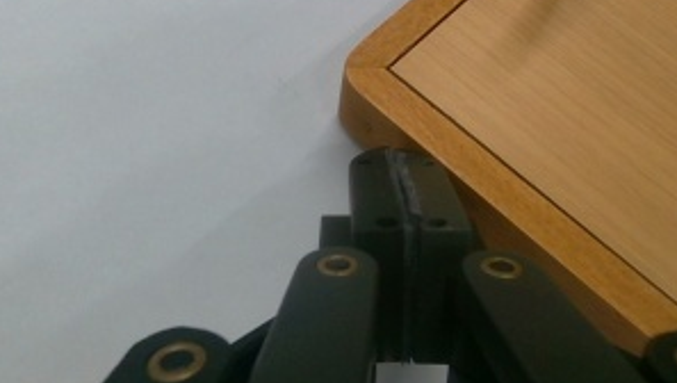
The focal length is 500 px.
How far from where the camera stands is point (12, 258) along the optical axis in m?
0.106

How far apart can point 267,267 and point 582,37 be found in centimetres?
8.8

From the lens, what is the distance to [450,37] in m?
0.109

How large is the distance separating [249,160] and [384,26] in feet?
0.143

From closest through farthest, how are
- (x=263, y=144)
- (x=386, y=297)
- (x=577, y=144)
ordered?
(x=386, y=297), (x=577, y=144), (x=263, y=144)

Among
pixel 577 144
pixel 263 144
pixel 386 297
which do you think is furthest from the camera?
pixel 263 144

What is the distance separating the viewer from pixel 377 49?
4.19 inches

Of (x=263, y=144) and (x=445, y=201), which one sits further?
(x=263, y=144)

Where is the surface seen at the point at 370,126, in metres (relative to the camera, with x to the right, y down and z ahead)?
(0.007, -0.014, 0.109)

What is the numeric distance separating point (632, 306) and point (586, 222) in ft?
0.057

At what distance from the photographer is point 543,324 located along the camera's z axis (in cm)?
6.1

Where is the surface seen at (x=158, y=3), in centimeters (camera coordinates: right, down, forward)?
(-4.8, -5.0, 13.5)

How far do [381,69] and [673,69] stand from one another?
0.067 metres

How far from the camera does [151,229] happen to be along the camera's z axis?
111mm

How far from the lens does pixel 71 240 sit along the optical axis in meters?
0.109

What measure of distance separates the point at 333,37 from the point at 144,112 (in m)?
0.052

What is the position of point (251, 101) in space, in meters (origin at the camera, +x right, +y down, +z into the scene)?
(-0.022, -0.022, 0.125)

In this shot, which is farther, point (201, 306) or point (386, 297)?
point (201, 306)

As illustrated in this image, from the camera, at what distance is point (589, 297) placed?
0.091 m

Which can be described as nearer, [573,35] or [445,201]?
[445,201]

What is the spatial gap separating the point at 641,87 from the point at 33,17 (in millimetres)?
149

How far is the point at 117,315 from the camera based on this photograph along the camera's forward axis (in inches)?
4.05

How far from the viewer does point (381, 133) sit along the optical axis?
4.19 inches
